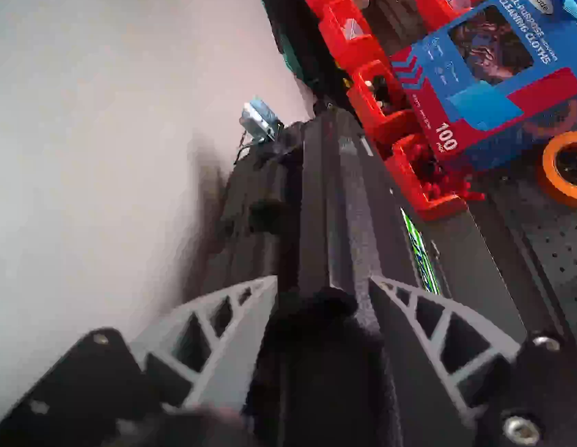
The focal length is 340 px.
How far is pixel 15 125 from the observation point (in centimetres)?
14.7

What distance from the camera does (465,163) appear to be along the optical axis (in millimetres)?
439

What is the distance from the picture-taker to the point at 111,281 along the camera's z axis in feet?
0.535

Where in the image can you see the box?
[342, 209]

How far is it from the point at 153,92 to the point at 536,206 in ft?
1.864

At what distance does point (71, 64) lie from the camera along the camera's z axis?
7.40 inches

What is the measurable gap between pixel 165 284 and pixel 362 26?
1.950ft

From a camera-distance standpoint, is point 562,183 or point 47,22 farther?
point 562,183

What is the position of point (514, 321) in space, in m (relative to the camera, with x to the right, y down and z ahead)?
(0.344, 0.157, 0.468)

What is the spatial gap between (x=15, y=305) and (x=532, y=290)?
2.035 ft

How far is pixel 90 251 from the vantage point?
0.160 m

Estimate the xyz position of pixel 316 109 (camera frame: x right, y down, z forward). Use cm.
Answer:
(4.9, -20.9, 59.7)

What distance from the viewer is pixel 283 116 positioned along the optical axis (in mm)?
451

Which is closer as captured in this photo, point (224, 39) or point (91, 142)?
point (91, 142)

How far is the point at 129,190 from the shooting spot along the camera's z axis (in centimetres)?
19.3

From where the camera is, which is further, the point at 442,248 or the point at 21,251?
the point at 442,248

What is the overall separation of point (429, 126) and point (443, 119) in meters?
0.020

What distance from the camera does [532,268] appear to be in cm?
48.7
